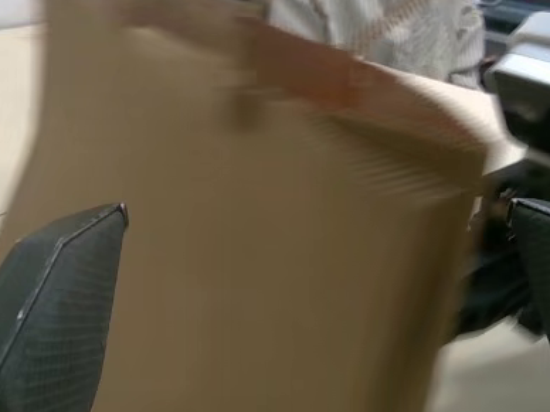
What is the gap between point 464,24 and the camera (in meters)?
0.945

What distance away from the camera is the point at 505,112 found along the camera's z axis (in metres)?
0.201

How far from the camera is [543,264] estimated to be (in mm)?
93

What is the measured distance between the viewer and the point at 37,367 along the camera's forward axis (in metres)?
0.064

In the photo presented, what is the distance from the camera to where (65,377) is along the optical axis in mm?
71

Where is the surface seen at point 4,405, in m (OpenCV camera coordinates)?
(-0.028, 0.021, 0.058)

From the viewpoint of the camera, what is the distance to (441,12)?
0.935 metres

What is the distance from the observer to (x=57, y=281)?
0.232 ft

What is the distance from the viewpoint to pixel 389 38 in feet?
3.017

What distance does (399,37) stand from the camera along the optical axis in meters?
0.921

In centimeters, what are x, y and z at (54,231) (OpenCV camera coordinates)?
(-3.2, 0.4, 7.9)

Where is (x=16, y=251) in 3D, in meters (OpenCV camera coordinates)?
(-0.035, 0.006, 0.074)
